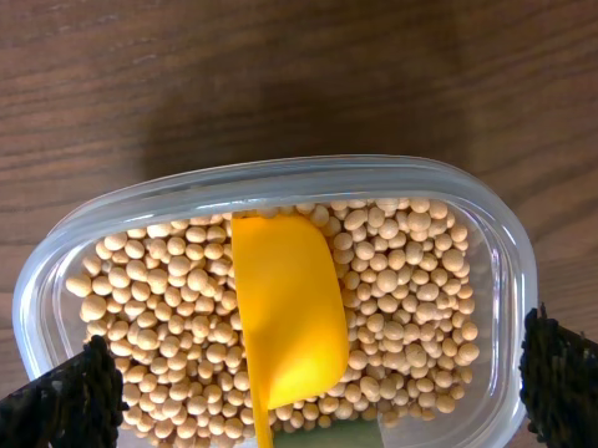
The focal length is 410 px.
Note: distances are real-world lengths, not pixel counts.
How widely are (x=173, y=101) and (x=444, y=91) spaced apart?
11.7cm

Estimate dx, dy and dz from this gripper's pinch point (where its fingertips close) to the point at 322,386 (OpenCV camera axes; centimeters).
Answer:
(0.6, 2.2, 4.5)

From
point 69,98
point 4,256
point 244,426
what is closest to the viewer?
point 244,426

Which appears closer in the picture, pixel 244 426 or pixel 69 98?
pixel 244 426

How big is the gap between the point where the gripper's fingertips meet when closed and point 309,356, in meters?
0.041

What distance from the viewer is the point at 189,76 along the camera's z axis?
0.171m

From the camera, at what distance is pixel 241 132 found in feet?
0.585

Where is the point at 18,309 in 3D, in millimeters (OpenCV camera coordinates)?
(-85, 26, 123)

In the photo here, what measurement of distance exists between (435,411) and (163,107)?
0.166 metres

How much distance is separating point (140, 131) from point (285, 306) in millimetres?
105

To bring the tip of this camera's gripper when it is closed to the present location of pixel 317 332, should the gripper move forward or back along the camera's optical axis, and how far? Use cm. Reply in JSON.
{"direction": "forward", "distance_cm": 3.9}

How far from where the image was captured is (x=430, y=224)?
136 millimetres

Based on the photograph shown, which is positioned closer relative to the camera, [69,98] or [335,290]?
[335,290]

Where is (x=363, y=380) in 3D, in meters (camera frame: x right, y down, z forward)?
(0.025, 0.060, 0.154)

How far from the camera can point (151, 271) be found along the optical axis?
0.137m

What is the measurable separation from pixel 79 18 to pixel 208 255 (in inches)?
4.51

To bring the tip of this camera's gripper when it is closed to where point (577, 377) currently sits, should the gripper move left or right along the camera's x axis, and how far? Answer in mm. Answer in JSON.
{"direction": "right", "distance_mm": 52}

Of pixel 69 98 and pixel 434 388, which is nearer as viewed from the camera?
pixel 434 388

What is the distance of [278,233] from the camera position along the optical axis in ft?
0.426

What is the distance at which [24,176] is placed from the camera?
18.3 cm

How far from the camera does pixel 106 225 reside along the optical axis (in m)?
0.118

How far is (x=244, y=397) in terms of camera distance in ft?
0.492

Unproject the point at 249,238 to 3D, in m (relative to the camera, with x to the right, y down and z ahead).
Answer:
(-0.015, 0.005, 0.129)

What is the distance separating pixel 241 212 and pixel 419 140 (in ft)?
0.310

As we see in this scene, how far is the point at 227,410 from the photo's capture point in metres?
0.149

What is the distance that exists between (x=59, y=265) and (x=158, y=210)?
0.118 feet

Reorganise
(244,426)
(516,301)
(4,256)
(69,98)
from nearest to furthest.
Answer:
(516,301)
(244,426)
(69,98)
(4,256)
